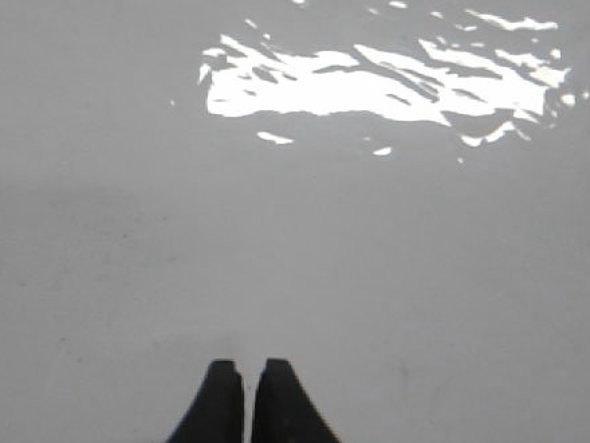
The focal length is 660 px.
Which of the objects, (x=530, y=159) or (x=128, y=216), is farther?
(x=530, y=159)

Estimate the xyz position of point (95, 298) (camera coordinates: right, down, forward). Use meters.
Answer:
(-0.049, 0.019, 0.159)

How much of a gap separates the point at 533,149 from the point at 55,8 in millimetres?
134

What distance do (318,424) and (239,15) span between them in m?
0.124

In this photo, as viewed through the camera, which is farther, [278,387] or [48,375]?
[48,375]

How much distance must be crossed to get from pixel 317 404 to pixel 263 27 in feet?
0.329

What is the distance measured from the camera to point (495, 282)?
0.583 ft

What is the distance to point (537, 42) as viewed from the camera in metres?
0.193

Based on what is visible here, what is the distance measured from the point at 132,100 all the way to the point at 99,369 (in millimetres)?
69

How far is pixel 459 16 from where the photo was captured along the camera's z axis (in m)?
0.191

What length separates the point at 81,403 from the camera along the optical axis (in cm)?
15.4

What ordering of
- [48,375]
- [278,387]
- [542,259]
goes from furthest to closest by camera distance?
[542,259], [48,375], [278,387]

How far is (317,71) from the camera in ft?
0.591

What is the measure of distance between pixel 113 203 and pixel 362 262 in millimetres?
66

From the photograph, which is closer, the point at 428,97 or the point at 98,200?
the point at 98,200

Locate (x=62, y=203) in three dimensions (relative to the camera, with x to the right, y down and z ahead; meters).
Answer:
(-0.058, -0.005, 0.162)

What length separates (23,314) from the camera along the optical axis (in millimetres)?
156

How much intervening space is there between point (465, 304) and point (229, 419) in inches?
3.94

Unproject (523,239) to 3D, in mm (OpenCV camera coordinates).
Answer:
(61, 5, 181)

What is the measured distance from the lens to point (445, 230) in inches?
7.01

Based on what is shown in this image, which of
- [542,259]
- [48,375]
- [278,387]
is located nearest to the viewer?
[278,387]

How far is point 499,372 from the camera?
17.4cm

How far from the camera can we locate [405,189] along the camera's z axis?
178 millimetres
